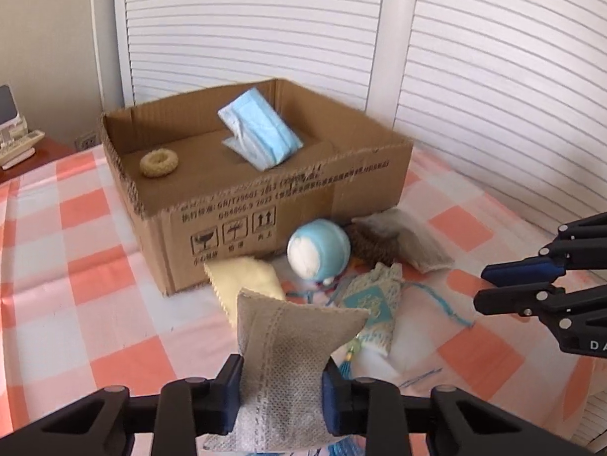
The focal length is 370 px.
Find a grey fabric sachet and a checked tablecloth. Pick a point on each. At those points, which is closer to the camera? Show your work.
Grey fabric sachet: pixel (281, 365), depth ≈ 13.9 cm
Checked tablecloth: pixel (38, 250), depth ≈ 30.4 cm
Comparison: 13.9 < 30.4
Closer: grey fabric sachet
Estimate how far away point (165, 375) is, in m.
0.232
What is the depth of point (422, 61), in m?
0.451
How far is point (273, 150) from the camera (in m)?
0.378
